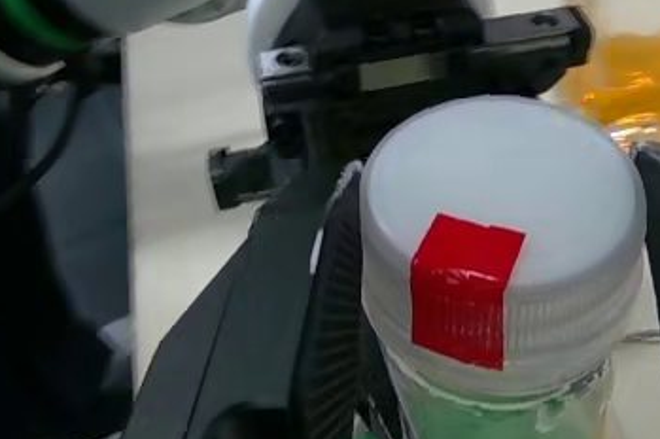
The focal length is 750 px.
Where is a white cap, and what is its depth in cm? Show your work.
Pixel: (490, 316)
Endpoints: (364, 245), (642, 245)
Span in the image = 642 - 364 = 278 px
Real span ≈ 3.2 cm
Distance = focal length · real span / span in the image = 750 · 3.2 / 278 = 8.6 cm
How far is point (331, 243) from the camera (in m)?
0.078
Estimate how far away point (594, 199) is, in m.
0.088
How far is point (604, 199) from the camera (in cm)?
8.8
